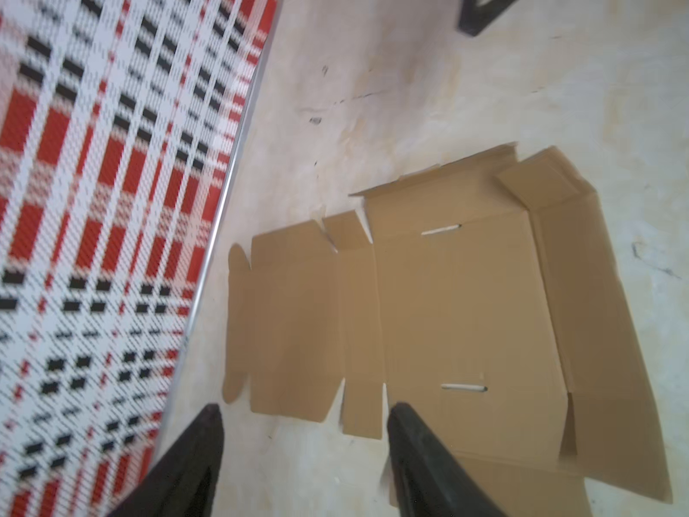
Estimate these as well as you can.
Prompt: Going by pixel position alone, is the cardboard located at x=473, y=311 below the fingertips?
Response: No.

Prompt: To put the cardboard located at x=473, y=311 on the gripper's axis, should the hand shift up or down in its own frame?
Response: Down.

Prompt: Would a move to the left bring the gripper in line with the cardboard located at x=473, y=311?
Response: No

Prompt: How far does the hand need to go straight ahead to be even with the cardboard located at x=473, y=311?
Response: 16.9 cm forward.

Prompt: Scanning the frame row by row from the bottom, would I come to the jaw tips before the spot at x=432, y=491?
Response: No.

